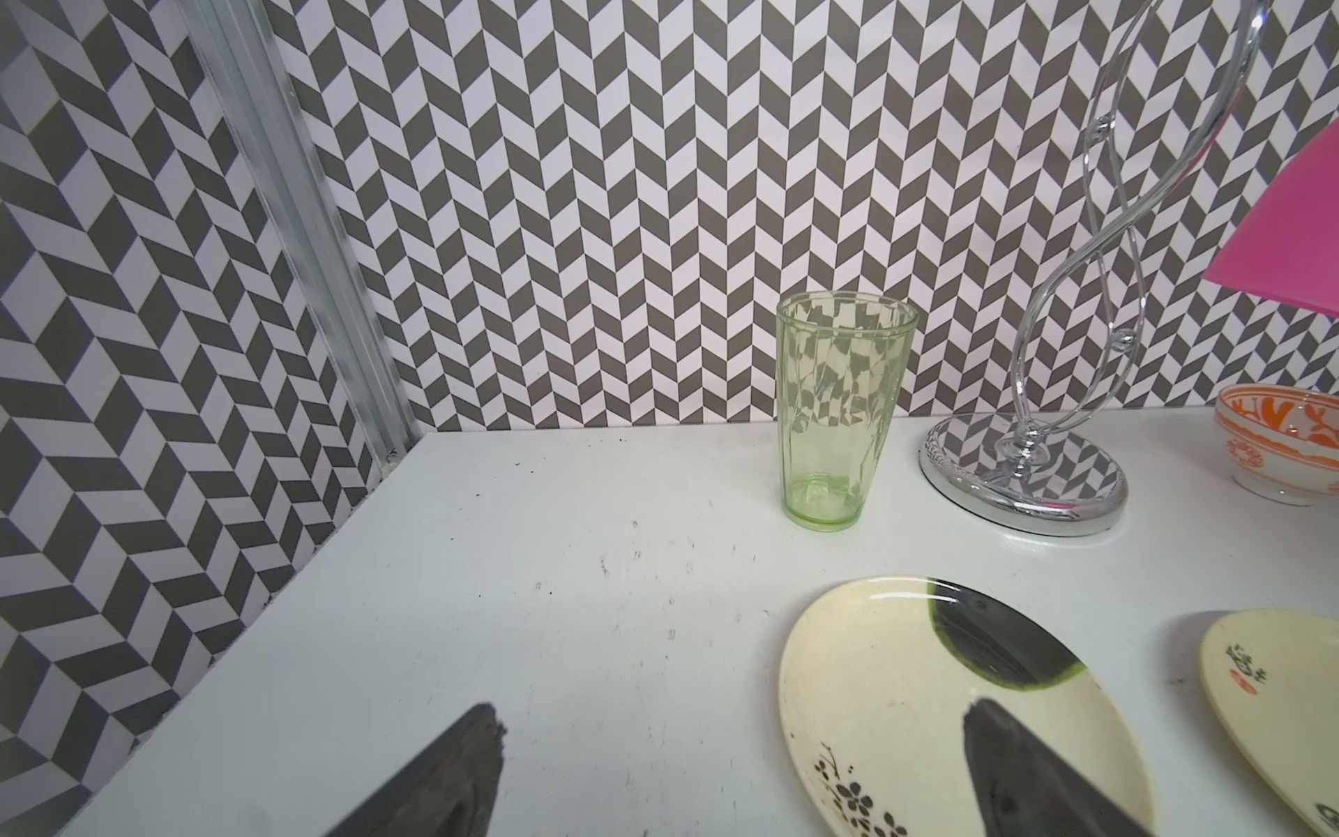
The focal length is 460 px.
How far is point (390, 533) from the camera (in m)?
0.345
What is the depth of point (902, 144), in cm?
38.8
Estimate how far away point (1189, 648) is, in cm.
25.8
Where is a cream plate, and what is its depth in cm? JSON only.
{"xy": [890, 695], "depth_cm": 23.4}
